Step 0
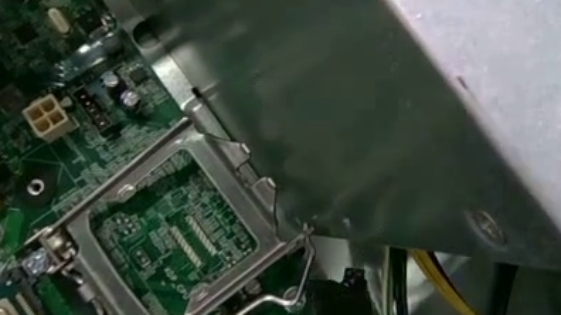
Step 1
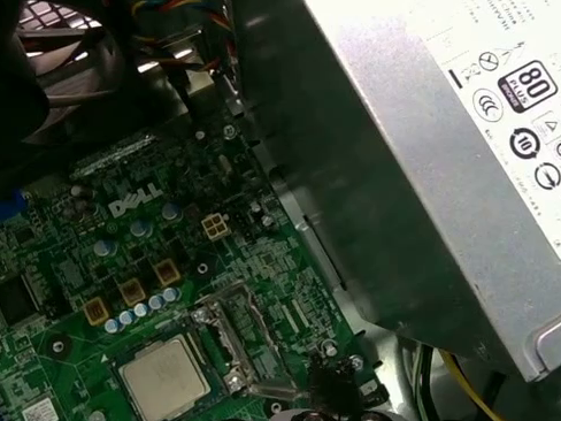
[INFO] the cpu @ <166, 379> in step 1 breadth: 3.2 centimetres.
